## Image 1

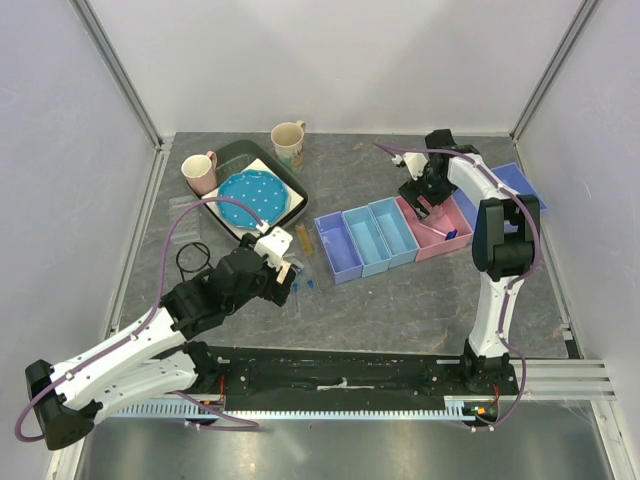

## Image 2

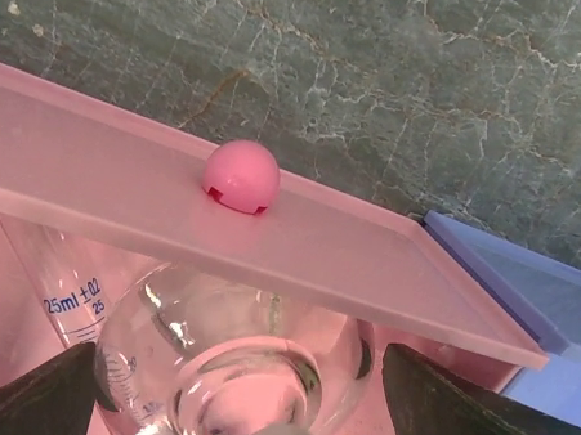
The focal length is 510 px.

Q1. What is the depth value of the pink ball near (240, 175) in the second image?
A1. Approximately 12.0 centimeters.

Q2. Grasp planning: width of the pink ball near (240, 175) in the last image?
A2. About 1.9 centimeters, judging by the image.

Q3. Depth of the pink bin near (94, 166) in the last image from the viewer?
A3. Somewhere near 10.7 centimeters.

